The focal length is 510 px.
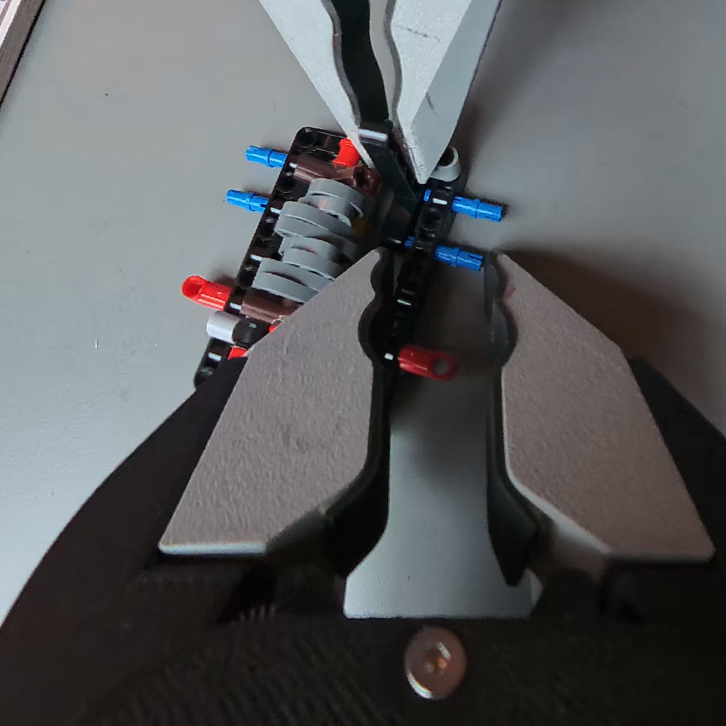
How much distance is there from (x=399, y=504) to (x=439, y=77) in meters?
0.111

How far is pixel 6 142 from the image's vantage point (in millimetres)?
202

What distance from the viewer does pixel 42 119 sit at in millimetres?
199

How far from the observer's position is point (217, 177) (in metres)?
0.177

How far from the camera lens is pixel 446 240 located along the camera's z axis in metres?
0.153

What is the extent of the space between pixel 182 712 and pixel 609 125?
0.165 metres

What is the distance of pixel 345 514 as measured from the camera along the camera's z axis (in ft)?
0.239

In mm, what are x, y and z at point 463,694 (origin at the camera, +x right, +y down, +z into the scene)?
(10, 30, 51)

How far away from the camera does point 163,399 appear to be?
17.4 centimetres

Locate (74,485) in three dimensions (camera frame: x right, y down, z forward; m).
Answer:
(-0.085, 0.035, 0.179)

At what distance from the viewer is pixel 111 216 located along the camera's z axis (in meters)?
0.186

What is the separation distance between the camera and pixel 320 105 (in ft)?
0.554

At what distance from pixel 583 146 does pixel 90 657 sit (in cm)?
15.8

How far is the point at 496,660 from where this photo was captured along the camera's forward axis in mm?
52

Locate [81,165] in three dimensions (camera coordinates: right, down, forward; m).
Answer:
(-0.096, -0.072, 0.192)
